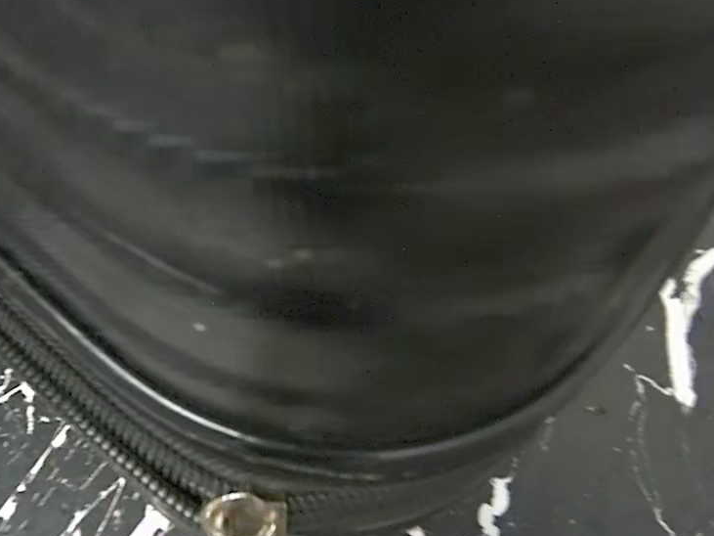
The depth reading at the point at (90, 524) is 19.4 cm.
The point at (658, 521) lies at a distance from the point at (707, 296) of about 8.6 cm.
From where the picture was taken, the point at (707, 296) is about 27.6 cm away.
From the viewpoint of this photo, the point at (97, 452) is 20.5 cm away.
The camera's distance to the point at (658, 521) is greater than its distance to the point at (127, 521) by 3.3 cm.
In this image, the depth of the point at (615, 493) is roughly 23.2 cm.
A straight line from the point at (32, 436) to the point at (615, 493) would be 19.4 cm long.
